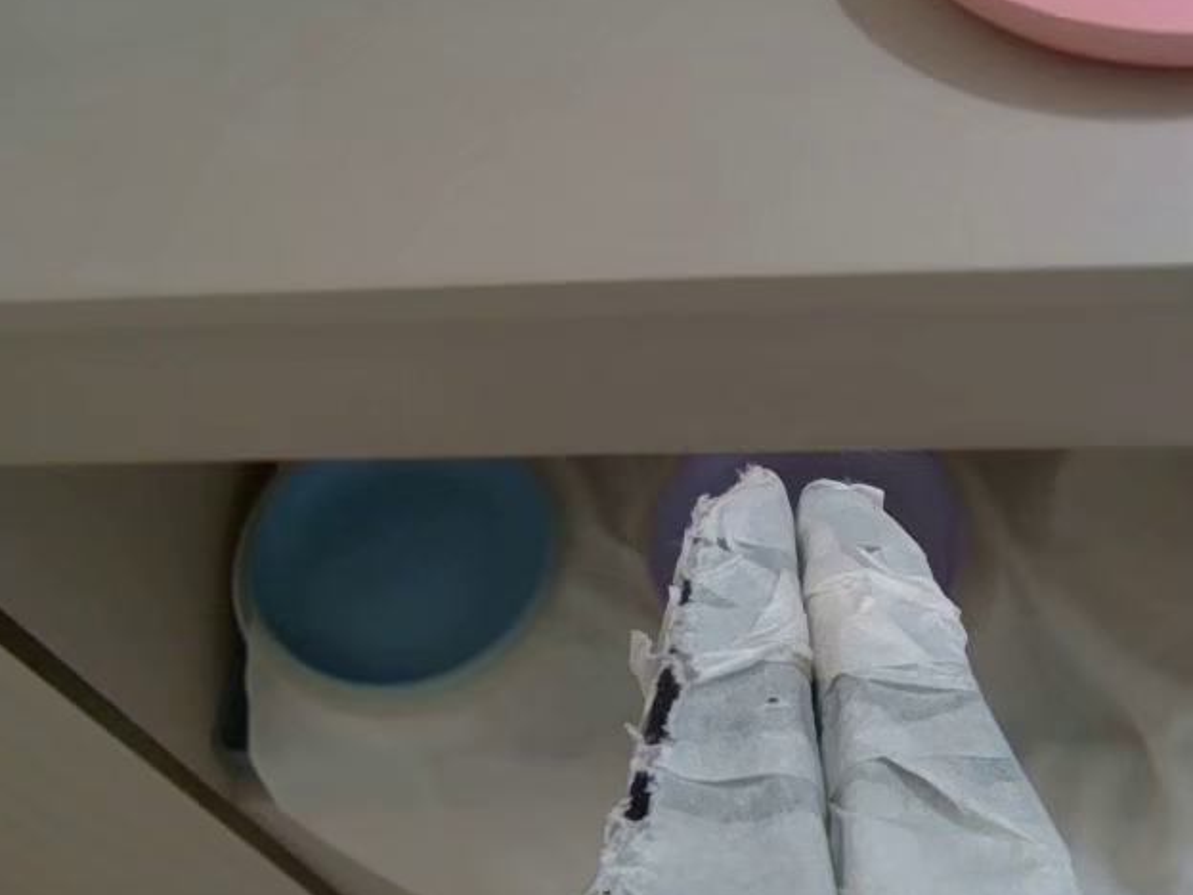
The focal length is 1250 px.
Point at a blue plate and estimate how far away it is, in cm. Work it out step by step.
Location: (394, 547)
Endpoints: (249, 574), (551, 574)
Size in the image = 551 − 249 = 302 px
Physical size ≈ 19.7 cm
Depth = focal length × physical size / size in the image = 1250 × 19.7 / 302 = 81.5 cm
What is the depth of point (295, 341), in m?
0.40
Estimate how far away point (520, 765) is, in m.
0.78
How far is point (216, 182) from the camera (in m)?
0.40
